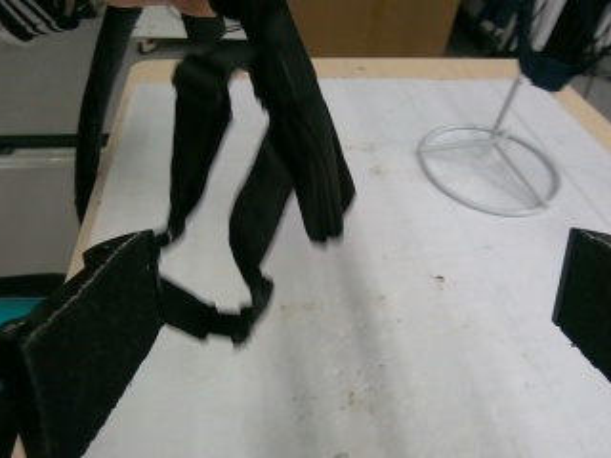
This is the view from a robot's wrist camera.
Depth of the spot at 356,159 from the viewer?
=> 40.1 centimeters.
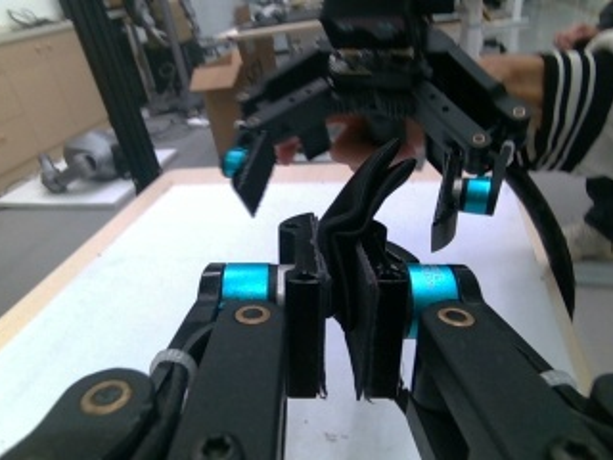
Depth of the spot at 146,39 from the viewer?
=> 343.4 centimeters.
